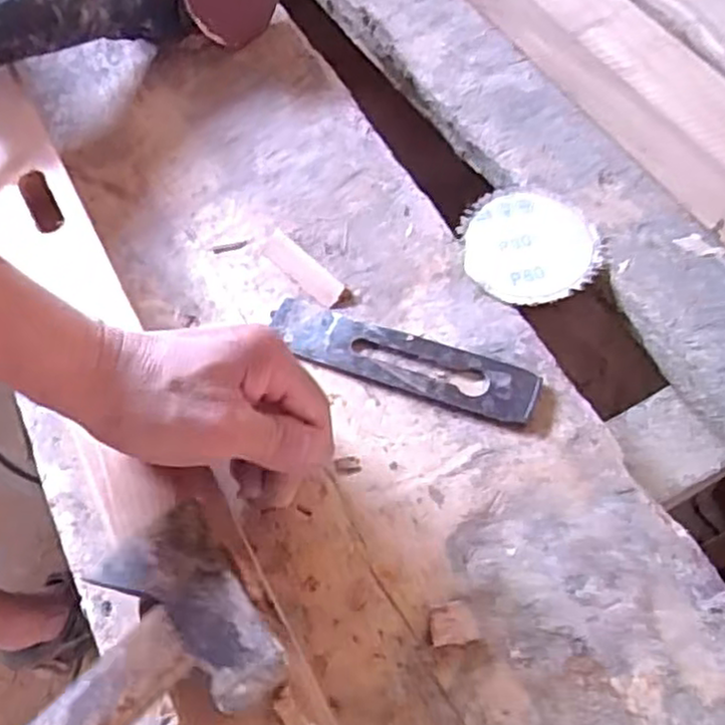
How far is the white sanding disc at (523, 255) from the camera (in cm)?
50.0
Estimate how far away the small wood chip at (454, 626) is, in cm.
38.0
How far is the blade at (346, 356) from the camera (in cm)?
46.1
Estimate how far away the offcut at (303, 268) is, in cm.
50.0
